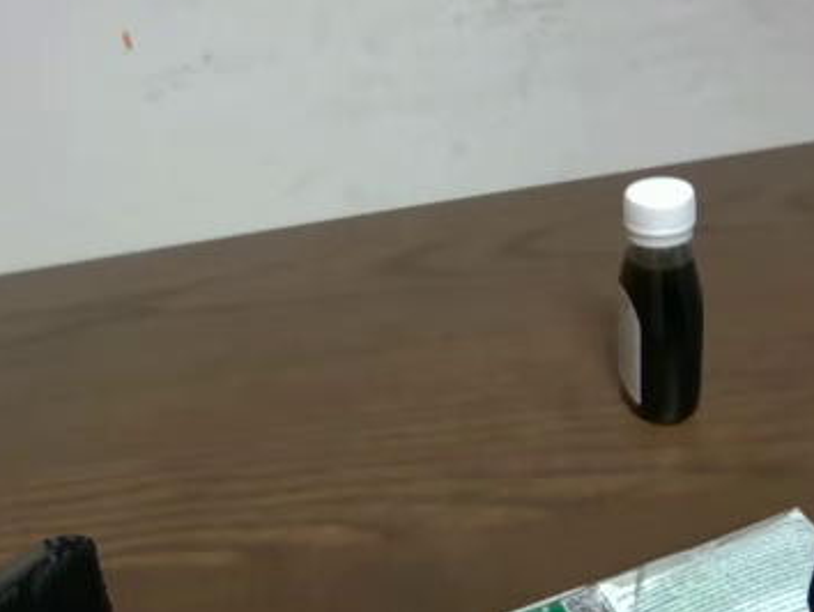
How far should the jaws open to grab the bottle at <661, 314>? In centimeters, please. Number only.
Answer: 3.5
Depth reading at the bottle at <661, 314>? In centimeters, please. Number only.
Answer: 32.9
